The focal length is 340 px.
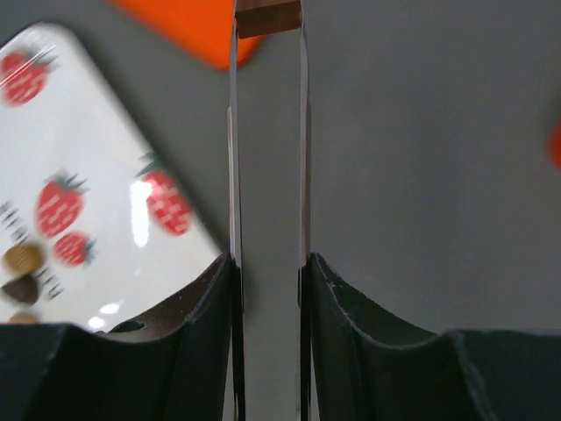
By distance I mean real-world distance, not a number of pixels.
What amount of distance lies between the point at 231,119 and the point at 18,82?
222 millimetres

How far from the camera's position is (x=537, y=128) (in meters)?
0.287

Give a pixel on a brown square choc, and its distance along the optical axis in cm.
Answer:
(268, 15), 18.6 cm

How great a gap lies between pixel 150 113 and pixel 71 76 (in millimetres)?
89

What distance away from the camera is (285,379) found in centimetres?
29.9

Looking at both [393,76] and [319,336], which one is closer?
[319,336]

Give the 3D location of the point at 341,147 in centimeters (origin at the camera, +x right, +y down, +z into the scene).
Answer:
(5.4, -5.8, 30.4)

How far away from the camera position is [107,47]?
0.332 metres

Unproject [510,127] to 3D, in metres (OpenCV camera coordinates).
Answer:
(0.196, -0.073, 0.289)

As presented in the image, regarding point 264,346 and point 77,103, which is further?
point 77,103

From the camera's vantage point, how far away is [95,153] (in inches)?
12.83

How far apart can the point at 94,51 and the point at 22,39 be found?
0.070 metres

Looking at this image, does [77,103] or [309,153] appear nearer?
[309,153]

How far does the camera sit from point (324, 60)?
0.309 m

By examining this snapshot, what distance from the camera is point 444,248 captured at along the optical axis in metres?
0.290

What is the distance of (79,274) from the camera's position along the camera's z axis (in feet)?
1.059

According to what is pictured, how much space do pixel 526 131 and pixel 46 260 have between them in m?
0.450

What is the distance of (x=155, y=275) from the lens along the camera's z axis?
314mm
